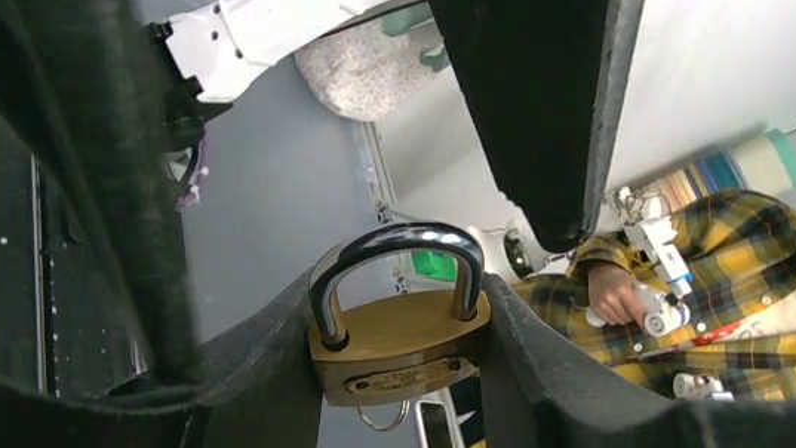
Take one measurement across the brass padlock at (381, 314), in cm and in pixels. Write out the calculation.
Real size: about 3.6 cm
Edges: (312, 324), (487, 301)
Size in the image = sqrt((487 - 312)^2 + (324 - 301)^2) = 177 px
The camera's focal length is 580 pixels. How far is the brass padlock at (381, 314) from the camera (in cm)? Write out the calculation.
Depth = focal length * real size / size in the image = 580 * 3.6 / 177 = 11.8 cm
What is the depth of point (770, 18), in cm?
130.9
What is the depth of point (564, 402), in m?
0.069
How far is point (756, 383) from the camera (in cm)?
88.0
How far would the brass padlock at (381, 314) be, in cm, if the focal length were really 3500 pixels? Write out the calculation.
Depth = focal length * real size / size in the image = 3500 * 3.6 / 177 = 71.2 cm
